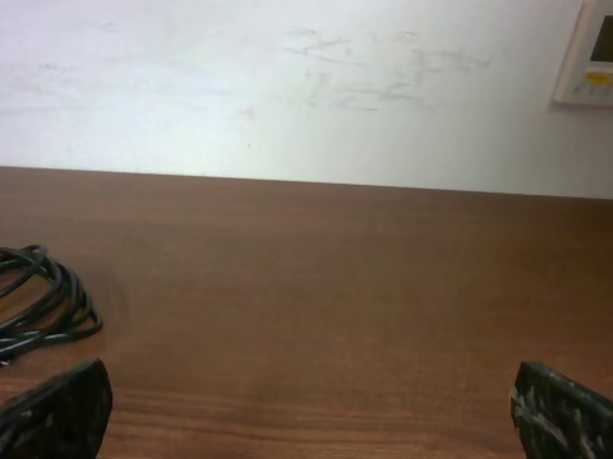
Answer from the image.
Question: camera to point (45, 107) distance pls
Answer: 22.9 inches

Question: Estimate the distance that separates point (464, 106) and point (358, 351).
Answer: 15.7 inches

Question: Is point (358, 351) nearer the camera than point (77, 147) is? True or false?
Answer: true

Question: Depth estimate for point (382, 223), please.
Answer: 20.7 inches

